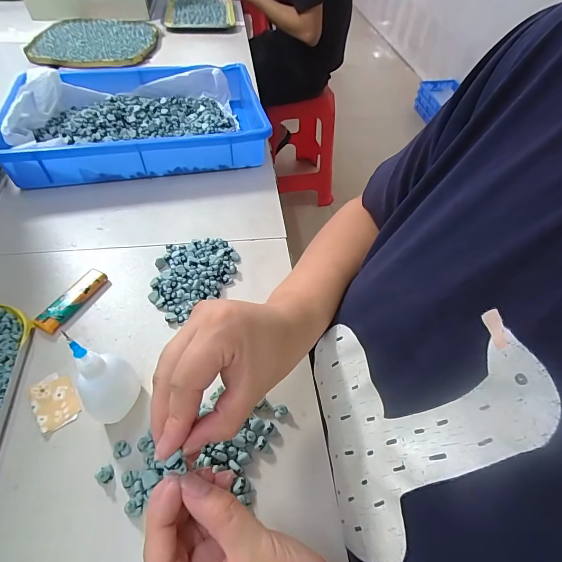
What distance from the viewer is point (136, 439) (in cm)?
28.4

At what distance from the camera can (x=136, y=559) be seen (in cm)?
23.4

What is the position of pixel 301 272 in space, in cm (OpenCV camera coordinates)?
(1.8, -0.7, 29.3)

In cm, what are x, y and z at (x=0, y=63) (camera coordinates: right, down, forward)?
(-61.8, -47.9, 76.2)

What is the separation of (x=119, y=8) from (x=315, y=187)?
0.972m

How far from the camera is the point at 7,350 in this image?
317mm

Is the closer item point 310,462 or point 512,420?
point 512,420

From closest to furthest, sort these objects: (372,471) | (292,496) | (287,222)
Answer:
(372,471), (292,496), (287,222)

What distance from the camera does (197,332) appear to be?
0.195m

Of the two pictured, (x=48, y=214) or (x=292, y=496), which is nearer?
(x=292, y=496)

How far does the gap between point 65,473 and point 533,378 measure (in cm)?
32.0

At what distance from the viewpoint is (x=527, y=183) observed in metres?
0.174

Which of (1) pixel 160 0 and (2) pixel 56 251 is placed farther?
(1) pixel 160 0

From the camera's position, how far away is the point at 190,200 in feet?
1.548

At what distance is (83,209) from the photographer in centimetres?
45.7

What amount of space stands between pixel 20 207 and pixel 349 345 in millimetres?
470

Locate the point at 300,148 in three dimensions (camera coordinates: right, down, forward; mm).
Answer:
(105, -724, 1891)

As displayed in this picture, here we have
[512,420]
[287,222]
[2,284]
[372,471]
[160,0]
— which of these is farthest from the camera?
[287,222]

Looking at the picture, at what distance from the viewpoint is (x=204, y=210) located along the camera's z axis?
0.463 m

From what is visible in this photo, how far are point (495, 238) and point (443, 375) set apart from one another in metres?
0.078

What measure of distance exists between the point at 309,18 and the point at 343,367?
1170 millimetres

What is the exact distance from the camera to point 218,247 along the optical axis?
41.6cm

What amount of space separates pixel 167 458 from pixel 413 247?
19.1 centimetres
